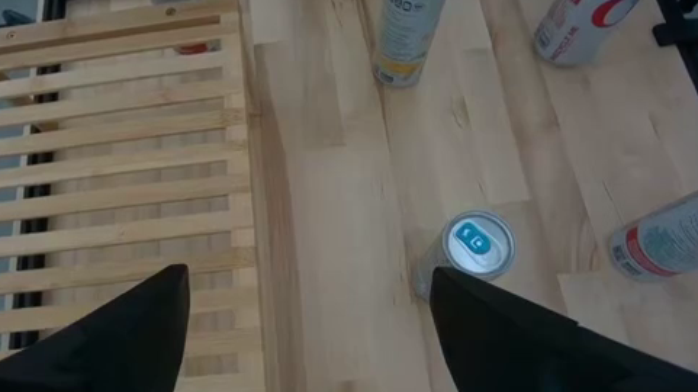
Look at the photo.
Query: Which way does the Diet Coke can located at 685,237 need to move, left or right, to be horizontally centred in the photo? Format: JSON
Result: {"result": "left"}
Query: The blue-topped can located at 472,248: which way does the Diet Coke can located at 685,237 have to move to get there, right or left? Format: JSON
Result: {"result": "left"}
